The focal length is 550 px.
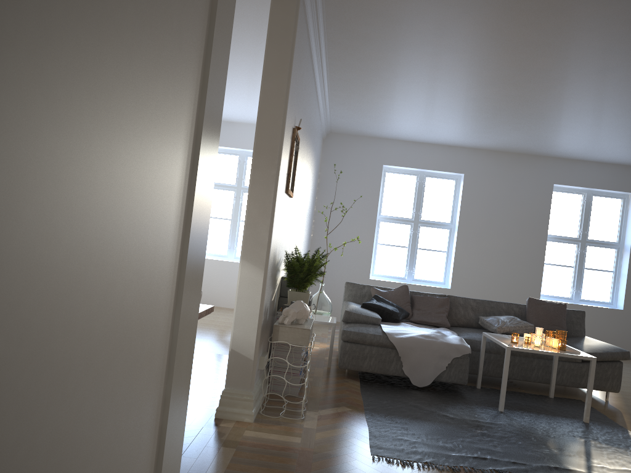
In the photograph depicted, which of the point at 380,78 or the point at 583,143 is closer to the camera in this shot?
the point at 380,78

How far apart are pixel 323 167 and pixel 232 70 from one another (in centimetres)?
278

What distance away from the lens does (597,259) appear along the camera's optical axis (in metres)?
8.23

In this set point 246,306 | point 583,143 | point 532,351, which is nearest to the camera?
point 246,306

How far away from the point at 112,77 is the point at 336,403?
11.5 ft

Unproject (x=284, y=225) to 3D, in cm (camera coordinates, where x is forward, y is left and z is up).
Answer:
(409, 23, 15)

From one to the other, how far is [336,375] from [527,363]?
5.79 feet

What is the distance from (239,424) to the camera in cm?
320

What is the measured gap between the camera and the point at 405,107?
626 centimetres

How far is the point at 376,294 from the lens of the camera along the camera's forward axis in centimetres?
570

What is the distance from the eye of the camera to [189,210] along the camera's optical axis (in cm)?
104

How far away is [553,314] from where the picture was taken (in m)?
5.60

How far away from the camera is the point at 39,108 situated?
51cm

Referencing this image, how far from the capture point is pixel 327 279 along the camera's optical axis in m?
8.15

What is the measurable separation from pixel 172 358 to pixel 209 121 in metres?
0.47

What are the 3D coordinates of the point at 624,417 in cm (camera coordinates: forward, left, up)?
(445, -252, -141)

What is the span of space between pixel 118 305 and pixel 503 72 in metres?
4.72

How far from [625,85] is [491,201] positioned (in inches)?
135

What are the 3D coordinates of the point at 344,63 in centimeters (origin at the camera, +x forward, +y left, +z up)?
(502, -26, 167)

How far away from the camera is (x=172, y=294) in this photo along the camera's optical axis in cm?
101

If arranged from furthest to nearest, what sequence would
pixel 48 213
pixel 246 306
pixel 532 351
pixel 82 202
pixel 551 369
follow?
pixel 551 369 → pixel 532 351 → pixel 246 306 → pixel 82 202 → pixel 48 213

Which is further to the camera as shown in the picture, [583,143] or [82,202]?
[583,143]

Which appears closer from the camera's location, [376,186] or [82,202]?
[82,202]
